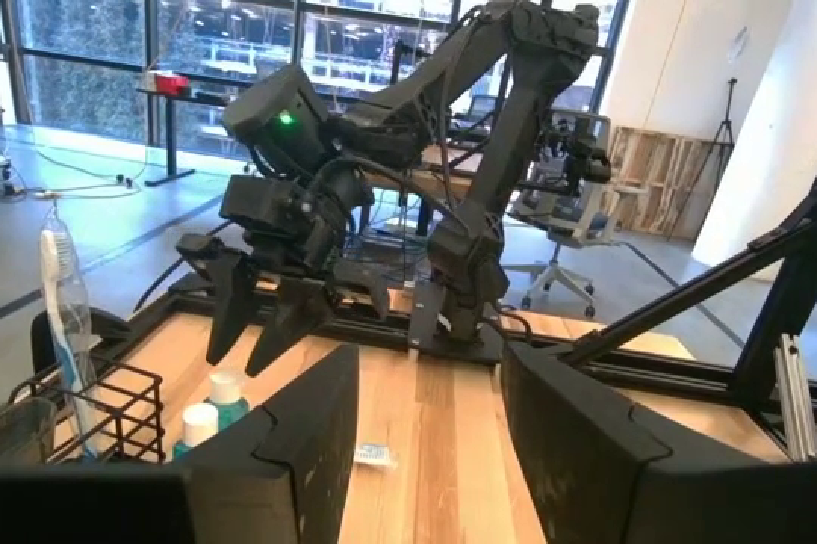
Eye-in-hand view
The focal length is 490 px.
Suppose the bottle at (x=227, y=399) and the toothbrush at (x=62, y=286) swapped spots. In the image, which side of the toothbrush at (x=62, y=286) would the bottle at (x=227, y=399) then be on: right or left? Left.
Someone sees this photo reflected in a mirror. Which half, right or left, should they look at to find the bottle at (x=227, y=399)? Right.
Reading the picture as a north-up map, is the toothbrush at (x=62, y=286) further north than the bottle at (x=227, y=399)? Yes.
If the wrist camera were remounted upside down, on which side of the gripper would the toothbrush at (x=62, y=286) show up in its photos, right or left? Right.
